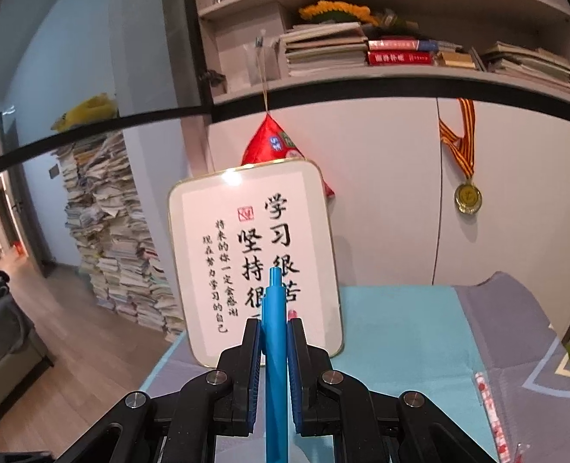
The z-distance from the camera to pixel (417,224) is 52.2 cm.
A straight line from pixel (454,267) to pixel (48,289) would be 294.9 cm long.
The depth of pixel (62,171) is 98.0 cm.
The nearer to the camera, of pixel (157,77) and pixel (462,418), is pixel (462,418).
Of pixel (48,289) and pixel (454,267), the one with the larger depth is pixel (48,289).
From the look of it, pixel (447,85) is 40.1 cm from the camera.
